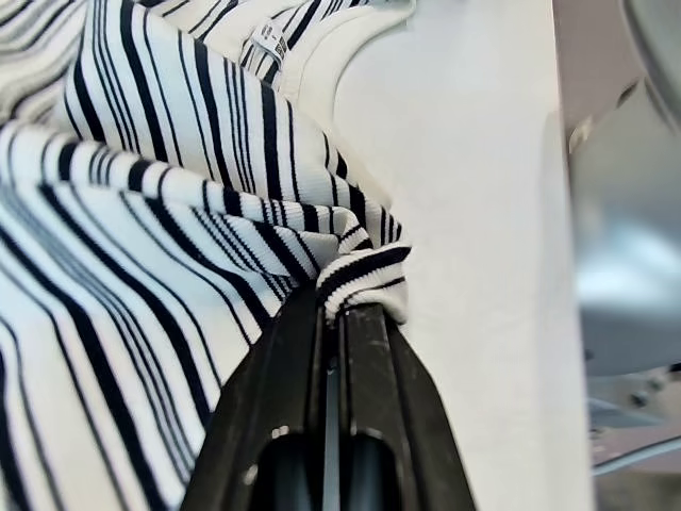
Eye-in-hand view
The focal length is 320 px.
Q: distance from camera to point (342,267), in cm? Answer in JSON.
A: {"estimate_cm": 8.1}
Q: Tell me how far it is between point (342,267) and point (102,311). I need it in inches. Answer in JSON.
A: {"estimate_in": 2.7}
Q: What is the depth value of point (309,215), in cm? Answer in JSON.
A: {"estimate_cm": 8.8}
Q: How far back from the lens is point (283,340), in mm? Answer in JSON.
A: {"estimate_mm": 67}
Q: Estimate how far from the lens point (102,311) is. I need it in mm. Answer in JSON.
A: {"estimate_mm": 90}
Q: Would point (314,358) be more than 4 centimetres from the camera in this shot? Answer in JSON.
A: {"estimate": true}
